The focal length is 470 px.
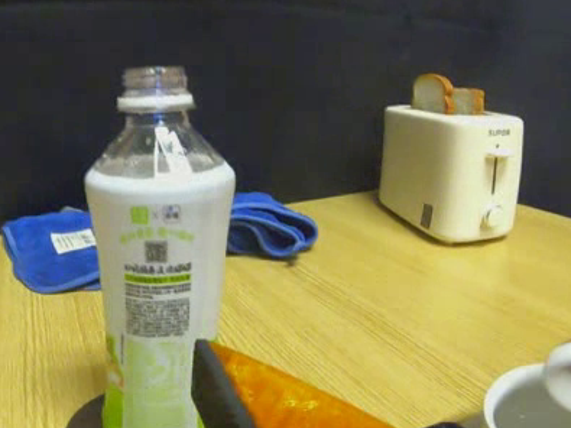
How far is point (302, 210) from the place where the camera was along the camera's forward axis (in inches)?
24.13

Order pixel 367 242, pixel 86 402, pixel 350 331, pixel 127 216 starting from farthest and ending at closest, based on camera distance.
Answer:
pixel 367 242 → pixel 350 331 → pixel 86 402 → pixel 127 216

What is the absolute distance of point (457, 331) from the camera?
0.35 metres

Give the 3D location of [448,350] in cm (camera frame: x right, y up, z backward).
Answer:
(13.3, -11.5, -32.4)

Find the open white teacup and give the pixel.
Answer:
(528, 420)

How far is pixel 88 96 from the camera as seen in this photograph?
441 millimetres

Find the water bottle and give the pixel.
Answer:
[161,262]

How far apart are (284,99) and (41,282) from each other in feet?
1.22

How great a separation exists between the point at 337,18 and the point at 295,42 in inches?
3.26

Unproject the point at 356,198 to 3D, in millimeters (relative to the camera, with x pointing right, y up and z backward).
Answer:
(106, 22, -682)

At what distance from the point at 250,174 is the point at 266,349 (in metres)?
0.31

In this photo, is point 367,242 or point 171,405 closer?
point 171,405

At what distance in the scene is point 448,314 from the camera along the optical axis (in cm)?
37.5

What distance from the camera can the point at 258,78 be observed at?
1.736 feet

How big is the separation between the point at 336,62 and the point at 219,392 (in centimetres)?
55.0

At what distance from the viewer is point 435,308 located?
385 millimetres

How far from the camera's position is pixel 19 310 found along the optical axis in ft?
1.06

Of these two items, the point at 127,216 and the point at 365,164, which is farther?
the point at 365,164

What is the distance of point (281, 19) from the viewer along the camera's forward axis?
1.699 feet
